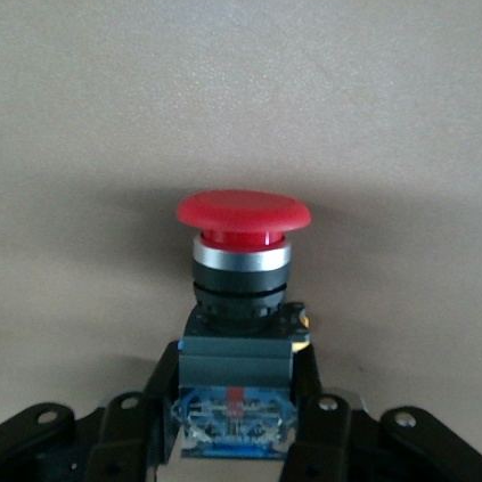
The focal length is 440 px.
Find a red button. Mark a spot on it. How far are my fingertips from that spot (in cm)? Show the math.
Where the fingertips would meet: at (242, 370), depth ≈ 16.4 cm
Red button: at (242, 220), depth ≈ 11.6 cm
Ahead = object depth - fingertip depth = 11.6 - 16.4 = -4.8 cm
Right of the fingertips ≈ 0.3 cm
Down from the fingertips ≈ -5.7 cm
Total distance = sqrt(ahead^2 + right^2 + down^2) = sqrt((-4.8)^2 + 0.3^2 + (-5.7)^2) = 7.5 cm
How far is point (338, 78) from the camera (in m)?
0.143
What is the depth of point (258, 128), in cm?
14.5
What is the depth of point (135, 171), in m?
0.148
